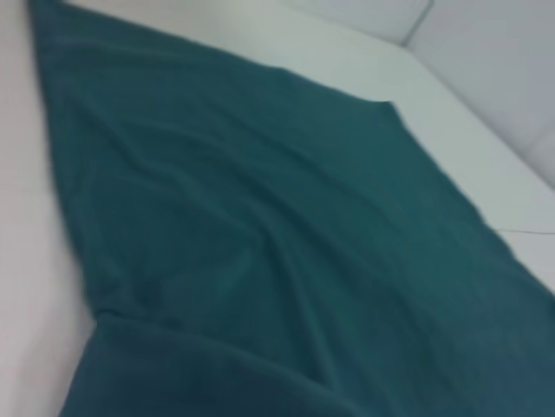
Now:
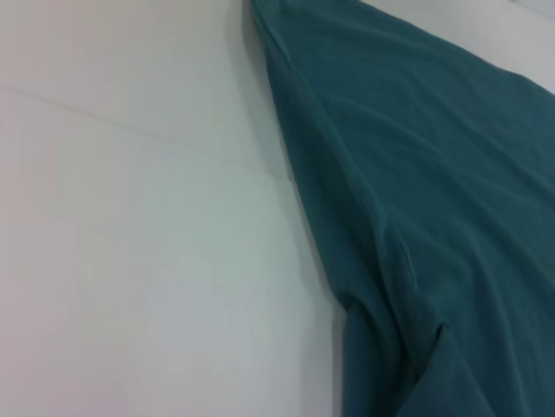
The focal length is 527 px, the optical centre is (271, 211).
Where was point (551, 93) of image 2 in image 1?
[308, 80]
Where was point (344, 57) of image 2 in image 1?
[135, 80]
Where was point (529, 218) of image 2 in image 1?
[300, 187]
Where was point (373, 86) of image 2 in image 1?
[164, 102]
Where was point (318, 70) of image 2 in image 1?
[115, 96]
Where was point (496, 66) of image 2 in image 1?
[262, 65]
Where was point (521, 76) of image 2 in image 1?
[283, 69]
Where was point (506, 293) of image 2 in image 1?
[289, 246]
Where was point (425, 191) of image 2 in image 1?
[221, 183]
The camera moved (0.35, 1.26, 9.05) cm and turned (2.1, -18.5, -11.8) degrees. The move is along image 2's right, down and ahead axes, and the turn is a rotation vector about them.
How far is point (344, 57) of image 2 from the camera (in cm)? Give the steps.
Match in image 1: (135, 80)
Lens distortion: small
Corrected for the turn = (135, 80) rotated by (-2.1, 18.5, 11.8) degrees = (334, 96)
Shift in y = 96 − 57 = 39 px
Pixels from centre = 96 − 211 = -115 px
Depth = (focal length × move down − pixels from centre × move ahead) / shift = (527 × 1.26 − (-115) × 9.05) / 39 = (664.02 − (-1040.75)) / 39 = 1704.77 / 39 = 43.7 cm
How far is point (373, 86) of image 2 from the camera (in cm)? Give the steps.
Match in image 1: (164, 102)
Lens distortion: small
Corrected for the turn = (164, 102) rotated by (-2.1, 18.5, 11.8) degrees = (357, 121)
Shift in y = 121 − 86 = 35 px
Pixels from centre = 121 − 211 = -90 px
Depth = (focal length × move down − pixels from centre × move ahead) / shift = (527 × 1.26 − (-90) × 9.05) / 35 = (664.02 − (-814.5)) / 35 = 1478.52 / 35 = 42.2 cm
